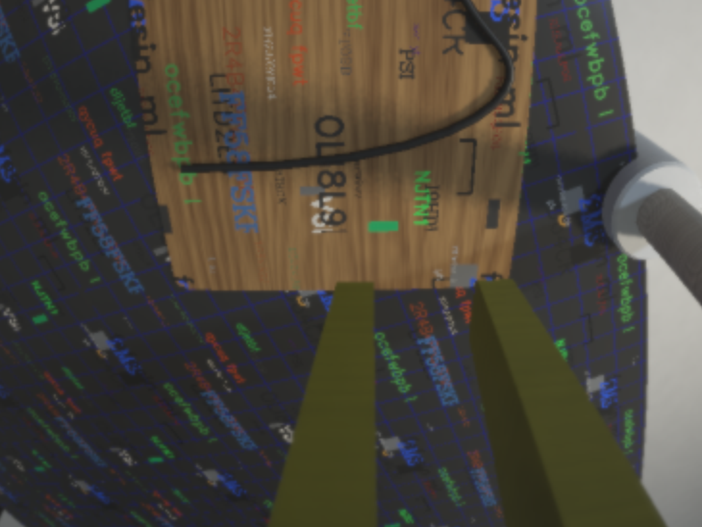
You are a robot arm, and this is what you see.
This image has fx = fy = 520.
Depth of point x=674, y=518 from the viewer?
2.085 m
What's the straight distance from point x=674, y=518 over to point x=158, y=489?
2.622 m
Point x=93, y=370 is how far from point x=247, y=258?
0.238 m
